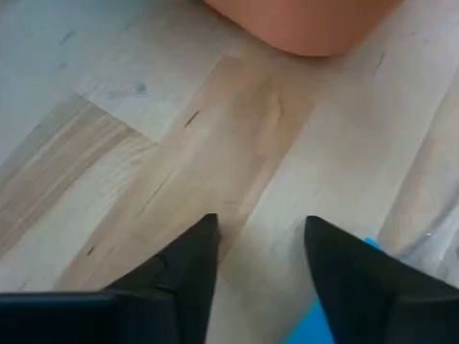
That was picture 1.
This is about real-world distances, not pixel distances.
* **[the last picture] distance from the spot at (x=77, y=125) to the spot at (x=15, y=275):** 0.049 m.
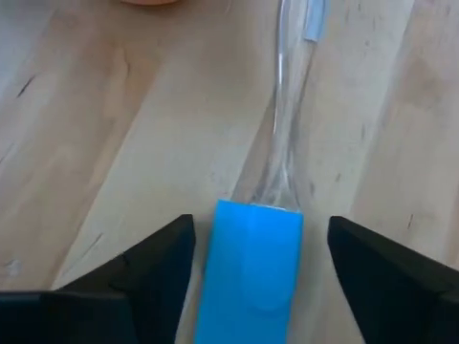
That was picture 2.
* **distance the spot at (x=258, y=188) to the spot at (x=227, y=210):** 0.016 m.
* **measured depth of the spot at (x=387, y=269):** 0.073 m.
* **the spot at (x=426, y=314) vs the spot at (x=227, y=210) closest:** The spot at (x=426, y=314).
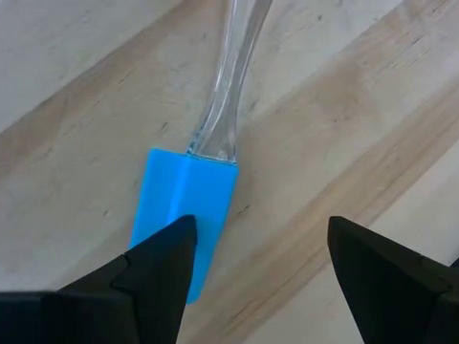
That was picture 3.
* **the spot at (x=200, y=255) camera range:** 0.107 m.
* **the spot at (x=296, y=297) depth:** 0.132 m.
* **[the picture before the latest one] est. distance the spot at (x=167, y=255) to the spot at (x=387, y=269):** 0.054 m.
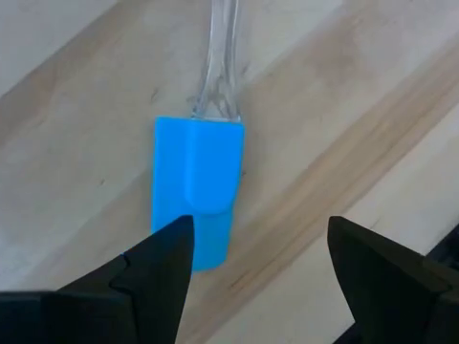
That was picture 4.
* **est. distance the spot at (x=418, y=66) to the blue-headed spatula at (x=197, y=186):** 0.111 m.
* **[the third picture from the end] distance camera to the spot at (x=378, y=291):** 0.077 m.
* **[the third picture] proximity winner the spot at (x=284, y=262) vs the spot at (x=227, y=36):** The spot at (x=227, y=36).
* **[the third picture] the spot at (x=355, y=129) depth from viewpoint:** 0.120 m.
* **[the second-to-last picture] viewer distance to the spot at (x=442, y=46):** 0.123 m.
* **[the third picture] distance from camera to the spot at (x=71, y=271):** 0.101 m.
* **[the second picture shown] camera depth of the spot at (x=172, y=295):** 0.084 m.
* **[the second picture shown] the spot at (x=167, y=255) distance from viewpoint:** 0.080 m.
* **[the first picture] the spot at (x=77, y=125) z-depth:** 0.102 m.
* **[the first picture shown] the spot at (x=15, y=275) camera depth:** 0.093 m.
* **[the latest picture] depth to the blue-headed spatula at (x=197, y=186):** 0.108 m.
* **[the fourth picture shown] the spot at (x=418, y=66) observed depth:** 0.134 m.
